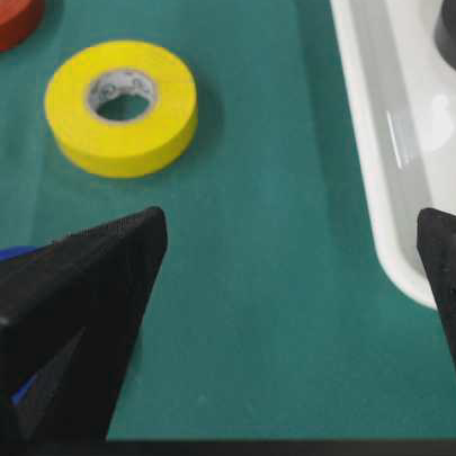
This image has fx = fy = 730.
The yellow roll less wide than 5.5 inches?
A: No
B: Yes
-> B
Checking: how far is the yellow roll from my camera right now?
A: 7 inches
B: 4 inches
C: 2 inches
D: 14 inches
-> D
